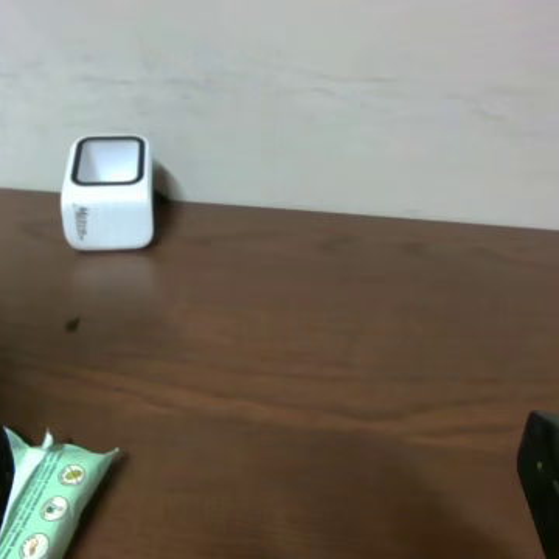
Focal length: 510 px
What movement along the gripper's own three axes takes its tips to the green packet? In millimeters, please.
left by 99 millimetres, then down by 121 millimetres, then forward by 116 millimetres
